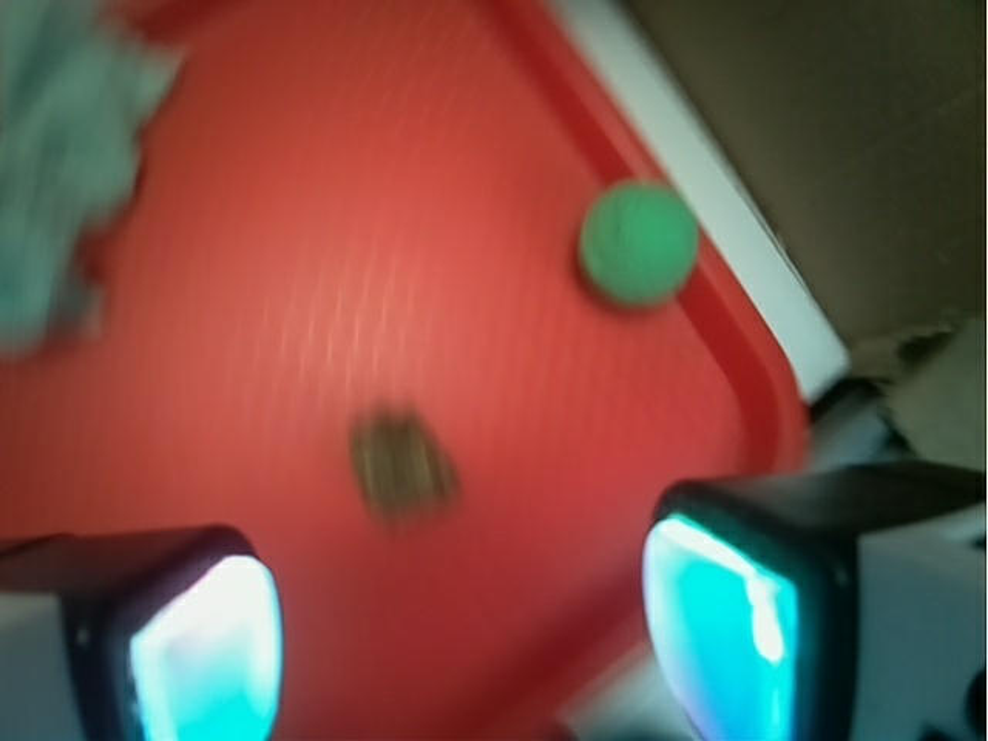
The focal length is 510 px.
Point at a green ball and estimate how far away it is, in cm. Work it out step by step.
Pixel: (639, 238)
Endpoints: (639, 184), (639, 306)
Span in pixels = 306 - 184 = 122 px
Physical span ≈ 4.1 cm
Distance = focal length × physical span / span in pixels = 510 × 4.1 / 122 = 17.1 cm
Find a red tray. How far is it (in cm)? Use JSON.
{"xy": [345, 240], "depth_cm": 18.7}
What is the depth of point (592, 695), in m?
0.179
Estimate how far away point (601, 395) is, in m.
0.196
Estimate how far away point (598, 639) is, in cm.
18.6
